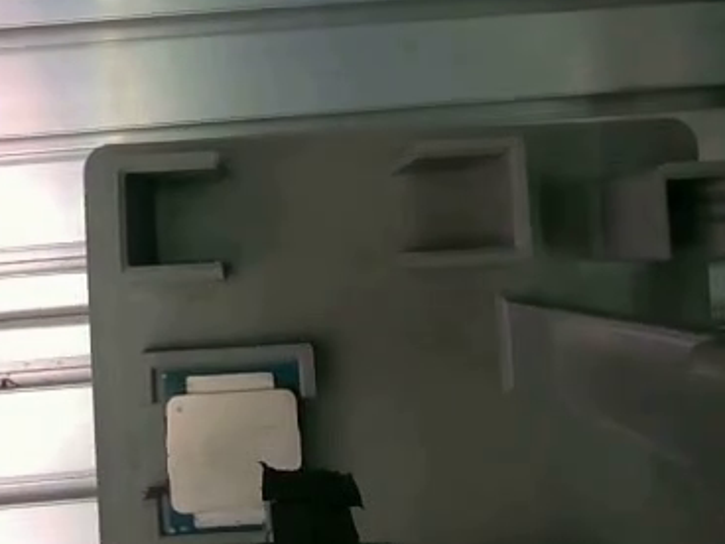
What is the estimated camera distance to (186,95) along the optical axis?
10.57 inches

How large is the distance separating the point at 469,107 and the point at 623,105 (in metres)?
0.057

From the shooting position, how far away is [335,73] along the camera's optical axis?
27.6cm

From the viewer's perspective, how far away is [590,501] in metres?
0.290

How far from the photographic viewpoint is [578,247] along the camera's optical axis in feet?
0.938

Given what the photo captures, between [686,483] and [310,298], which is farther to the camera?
[686,483]

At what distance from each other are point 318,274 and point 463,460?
3.21 inches

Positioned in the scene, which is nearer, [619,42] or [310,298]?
[310,298]

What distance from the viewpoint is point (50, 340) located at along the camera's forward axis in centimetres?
26.4

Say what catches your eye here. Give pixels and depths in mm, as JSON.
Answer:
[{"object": "cpu", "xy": [233, 450], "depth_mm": 254}]

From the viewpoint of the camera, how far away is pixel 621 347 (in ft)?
0.632

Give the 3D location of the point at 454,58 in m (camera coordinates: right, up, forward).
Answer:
(0.033, 0.077, 0.283)

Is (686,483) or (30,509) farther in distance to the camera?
(686,483)

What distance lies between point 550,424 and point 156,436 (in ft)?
0.447

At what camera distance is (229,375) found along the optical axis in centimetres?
25.6

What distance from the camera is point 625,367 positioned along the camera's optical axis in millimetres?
191

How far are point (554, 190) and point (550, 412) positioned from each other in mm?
78

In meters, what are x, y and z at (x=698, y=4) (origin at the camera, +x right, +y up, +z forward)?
(0.123, 0.099, 0.297)
